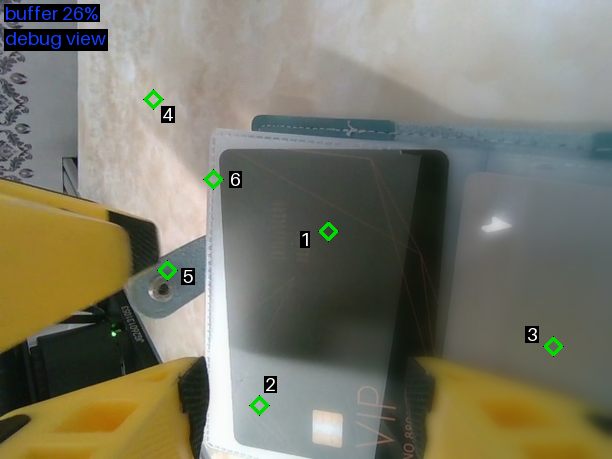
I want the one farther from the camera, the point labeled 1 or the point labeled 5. the point labeled 5
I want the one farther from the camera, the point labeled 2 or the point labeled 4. the point labeled 4
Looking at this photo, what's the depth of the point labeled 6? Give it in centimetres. approx. 9.9 cm
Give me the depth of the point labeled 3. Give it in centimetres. approx. 7.2 cm
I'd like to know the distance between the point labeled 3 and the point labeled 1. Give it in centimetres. approx. 5.2 cm
